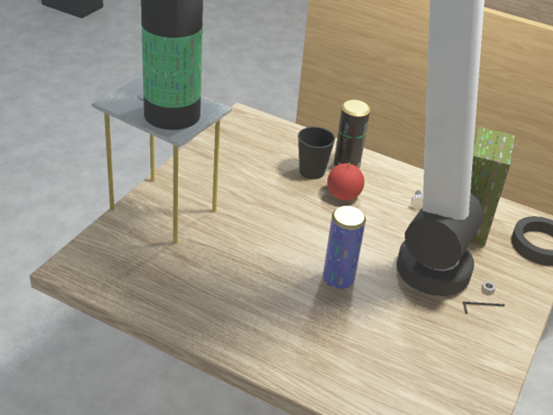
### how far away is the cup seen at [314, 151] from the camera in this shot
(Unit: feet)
4.8

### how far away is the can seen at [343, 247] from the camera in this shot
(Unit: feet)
4.0

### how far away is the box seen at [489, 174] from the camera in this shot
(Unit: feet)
4.3

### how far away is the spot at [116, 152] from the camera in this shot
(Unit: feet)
8.7

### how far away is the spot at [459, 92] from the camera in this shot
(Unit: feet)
3.7

